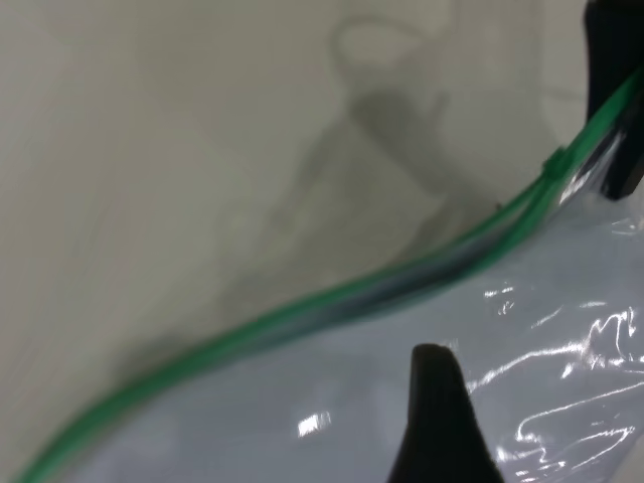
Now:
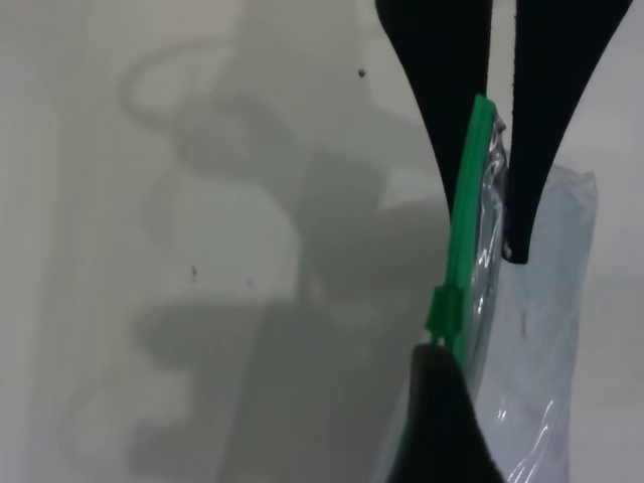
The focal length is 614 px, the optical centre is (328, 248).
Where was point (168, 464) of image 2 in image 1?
out of view
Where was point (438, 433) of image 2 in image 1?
on the gripper
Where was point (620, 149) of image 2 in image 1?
out of view
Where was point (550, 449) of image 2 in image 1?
out of view
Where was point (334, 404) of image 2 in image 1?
out of view
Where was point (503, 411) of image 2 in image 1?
out of view
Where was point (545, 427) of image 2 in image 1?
out of view
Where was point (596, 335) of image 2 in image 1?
out of view
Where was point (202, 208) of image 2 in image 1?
[322, 275]
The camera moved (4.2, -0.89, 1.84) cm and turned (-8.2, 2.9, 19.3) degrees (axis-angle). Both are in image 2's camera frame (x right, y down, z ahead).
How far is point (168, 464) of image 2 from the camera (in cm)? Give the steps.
In image 1: out of view, so can't triangulate
Depth ≈ 30.8 cm
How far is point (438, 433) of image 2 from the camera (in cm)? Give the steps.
In image 1: it moves with the camera, so can't triangulate
Depth ≈ 9.3 cm
